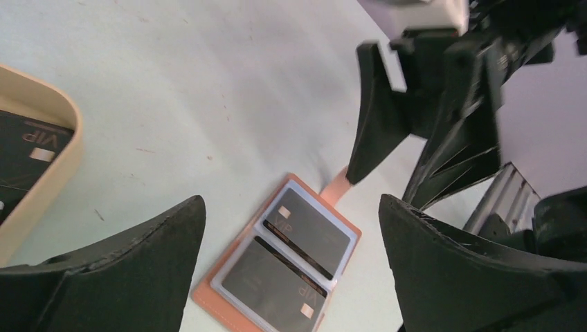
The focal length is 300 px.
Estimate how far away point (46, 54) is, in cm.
26.3
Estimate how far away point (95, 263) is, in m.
0.069
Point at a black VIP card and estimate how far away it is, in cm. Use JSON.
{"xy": [274, 288], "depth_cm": 24.9}
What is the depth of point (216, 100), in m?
0.330
